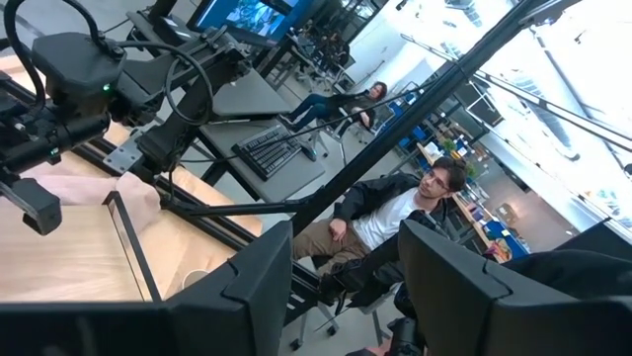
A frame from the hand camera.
* **viewer distance to the point at 437,20 (feet):** 15.1
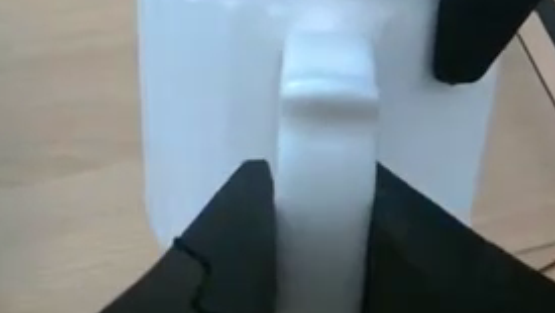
* **viewer distance to the point at 289,188 (feet):** 0.3
